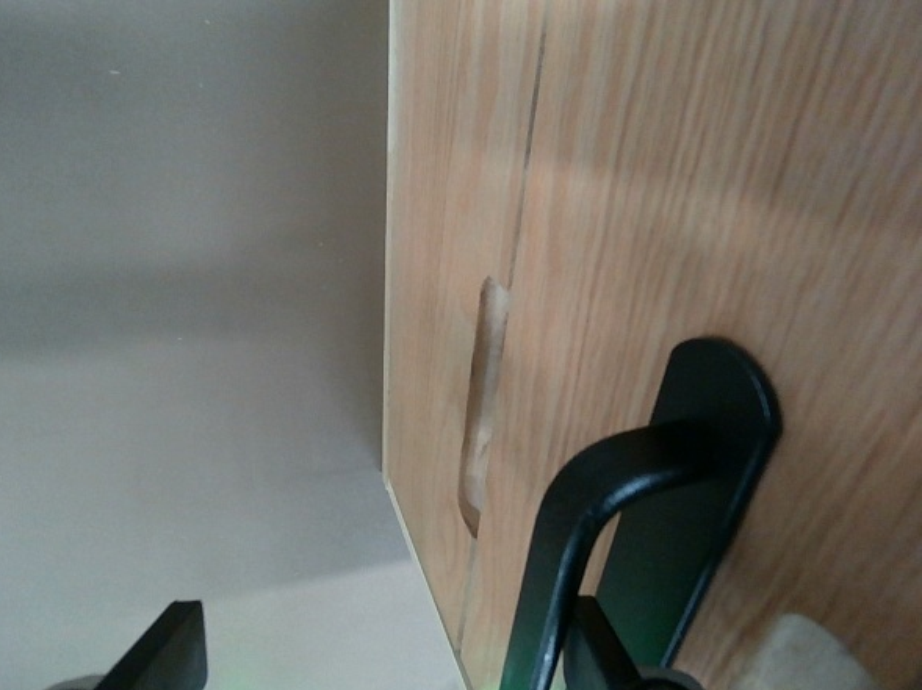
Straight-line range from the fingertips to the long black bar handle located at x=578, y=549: 2.4in.
